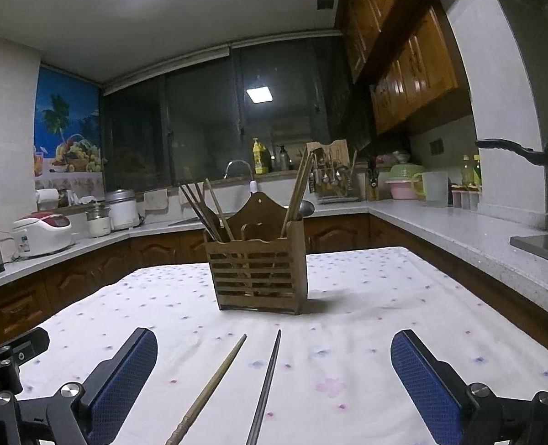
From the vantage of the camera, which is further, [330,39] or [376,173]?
[330,39]

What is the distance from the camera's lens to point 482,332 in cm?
24.4

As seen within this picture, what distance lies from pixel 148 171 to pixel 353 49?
6.398 feet

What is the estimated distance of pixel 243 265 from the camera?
0.42 metres

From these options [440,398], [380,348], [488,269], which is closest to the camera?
[440,398]

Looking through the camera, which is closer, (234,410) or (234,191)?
(234,410)

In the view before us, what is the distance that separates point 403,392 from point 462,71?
1.05m

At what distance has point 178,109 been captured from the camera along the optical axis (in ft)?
7.32

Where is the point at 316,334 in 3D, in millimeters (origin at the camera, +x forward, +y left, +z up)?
(332, -54, -141)

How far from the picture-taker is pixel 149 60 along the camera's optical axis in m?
2.06

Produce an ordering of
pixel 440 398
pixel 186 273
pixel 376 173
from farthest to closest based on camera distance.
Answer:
pixel 376 173 > pixel 186 273 > pixel 440 398

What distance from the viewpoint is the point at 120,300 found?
20.61 inches

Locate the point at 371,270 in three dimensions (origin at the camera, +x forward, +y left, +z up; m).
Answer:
(0.552, -0.203, -0.097)

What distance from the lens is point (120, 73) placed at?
2.13 m

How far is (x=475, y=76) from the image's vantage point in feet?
2.23

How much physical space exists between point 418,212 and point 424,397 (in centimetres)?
104.7

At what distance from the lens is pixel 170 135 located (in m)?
2.25

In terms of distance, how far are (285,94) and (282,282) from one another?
2044 mm

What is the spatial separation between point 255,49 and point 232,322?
235.2cm

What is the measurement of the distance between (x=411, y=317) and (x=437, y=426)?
0.31m

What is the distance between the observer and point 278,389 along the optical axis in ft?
0.77

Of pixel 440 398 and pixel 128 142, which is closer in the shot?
pixel 440 398

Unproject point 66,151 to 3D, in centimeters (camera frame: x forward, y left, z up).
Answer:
(178.1, 167.5, 62.6)
